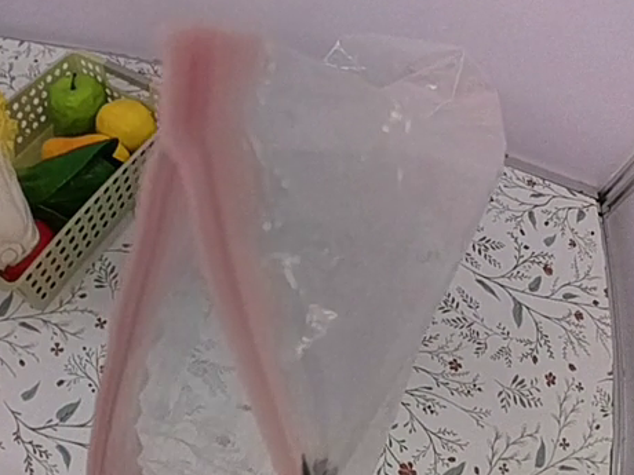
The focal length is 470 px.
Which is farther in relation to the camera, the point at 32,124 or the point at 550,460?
the point at 32,124

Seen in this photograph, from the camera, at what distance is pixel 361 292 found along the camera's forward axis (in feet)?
0.679

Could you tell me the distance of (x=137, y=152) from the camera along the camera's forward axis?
514mm

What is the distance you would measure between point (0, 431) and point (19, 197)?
9.13 inches

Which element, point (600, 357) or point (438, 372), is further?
point (600, 357)

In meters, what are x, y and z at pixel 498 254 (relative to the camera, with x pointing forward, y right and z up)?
(0.569, 0.231, -0.021)

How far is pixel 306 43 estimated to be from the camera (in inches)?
23.96

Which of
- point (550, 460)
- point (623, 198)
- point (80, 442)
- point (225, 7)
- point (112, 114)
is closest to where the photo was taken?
point (80, 442)

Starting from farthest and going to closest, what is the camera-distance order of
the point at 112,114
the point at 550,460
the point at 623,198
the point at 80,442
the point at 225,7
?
the point at 623,198, the point at 225,7, the point at 112,114, the point at 550,460, the point at 80,442

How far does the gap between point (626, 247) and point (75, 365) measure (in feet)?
2.484

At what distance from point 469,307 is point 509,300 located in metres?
0.059

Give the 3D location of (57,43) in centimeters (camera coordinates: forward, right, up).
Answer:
(66.9, -44.0, 33.2)

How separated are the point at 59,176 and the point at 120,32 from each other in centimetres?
34.9

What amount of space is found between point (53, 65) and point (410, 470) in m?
0.630

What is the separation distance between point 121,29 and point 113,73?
16.4cm

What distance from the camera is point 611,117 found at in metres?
0.579

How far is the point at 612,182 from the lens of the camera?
2.196 ft

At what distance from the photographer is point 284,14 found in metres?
0.576

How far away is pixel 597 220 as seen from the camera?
25.07 inches

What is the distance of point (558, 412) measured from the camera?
468 millimetres

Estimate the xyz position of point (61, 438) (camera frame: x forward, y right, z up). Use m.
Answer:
(0.374, -0.242, -0.193)

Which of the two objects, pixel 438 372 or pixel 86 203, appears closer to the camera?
pixel 86 203

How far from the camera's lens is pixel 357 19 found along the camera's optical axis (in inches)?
22.16
